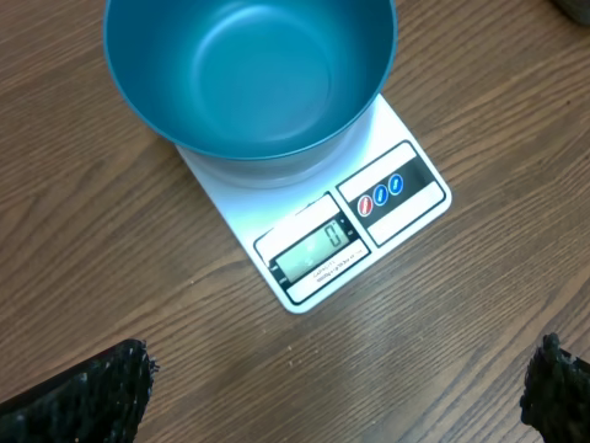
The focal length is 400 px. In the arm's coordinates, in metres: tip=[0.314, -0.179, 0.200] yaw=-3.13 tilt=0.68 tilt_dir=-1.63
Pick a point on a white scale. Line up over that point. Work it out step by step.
White scale: at (321, 217)
Spot straight below the gripper: (328, 329)
Error right in the picture ≈ -0.007 m
Error up in the picture ≈ 0.081 m
Picture right, in the arm's axes = (cos(yaw), sin(yaw)) = (cos(-3.13), sin(-3.13)) = (-1.000, -0.012)
Picture up, in the arm's axes = (-sin(yaw), cos(yaw)) = (0.012, -1.000)
Move = error right * picture right + error up * picture up = -0.007 * (-1.000, -0.012) + 0.081 * (0.012, -1.000) = (0.008, -0.081) m
Goal = tip + move = (0.314, -0.179) + (0.008, -0.081) = (0.322, -0.260) m
Distance to move = sqrt(0.008^2 + (-0.081)^2) = 0.081 m
Lined up to begin with (within 0.02 m)? 0.081 >= 0.02, so no
